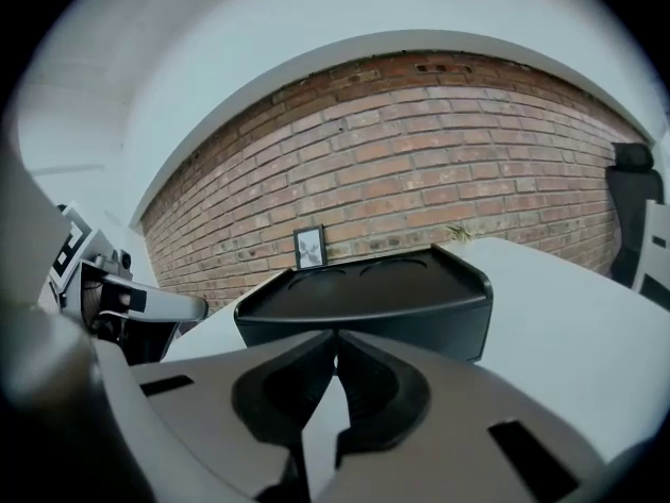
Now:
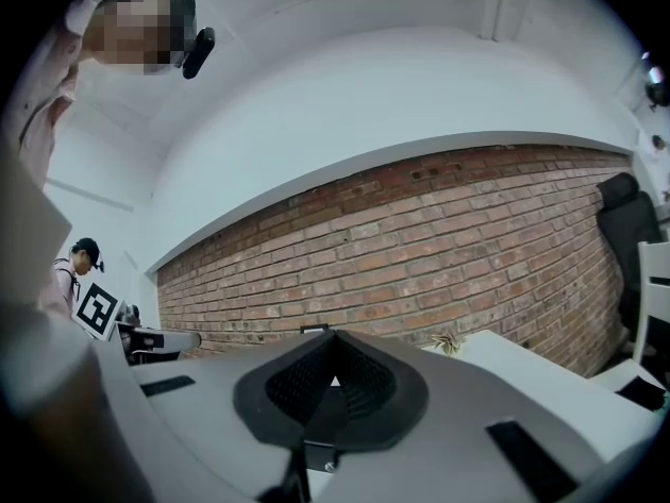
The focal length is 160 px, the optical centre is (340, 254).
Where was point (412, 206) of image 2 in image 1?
[417, 97]
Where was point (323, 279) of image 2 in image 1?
[316, 174]
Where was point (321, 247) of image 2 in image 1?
[313, 139]
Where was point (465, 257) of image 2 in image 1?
[474, 156]
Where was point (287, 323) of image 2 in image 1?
[279, 231]
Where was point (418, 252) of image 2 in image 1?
[424, 143]
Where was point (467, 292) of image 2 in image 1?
[475, 193]
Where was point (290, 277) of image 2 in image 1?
[278, 178]
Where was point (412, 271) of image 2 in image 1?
[417, 163]
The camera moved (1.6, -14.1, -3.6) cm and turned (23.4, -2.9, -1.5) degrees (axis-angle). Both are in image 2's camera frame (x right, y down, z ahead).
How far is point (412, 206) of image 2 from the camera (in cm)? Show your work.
Match in image 1: (417, 97)
Lens distortion: too large to triangulate
Depth by eye ≈ 55.1 cm
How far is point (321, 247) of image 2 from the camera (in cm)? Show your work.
Match in image 1: (313, 139)
Lens distortion: too large to triangulate
Depth by eye ≈ 62.4 cm
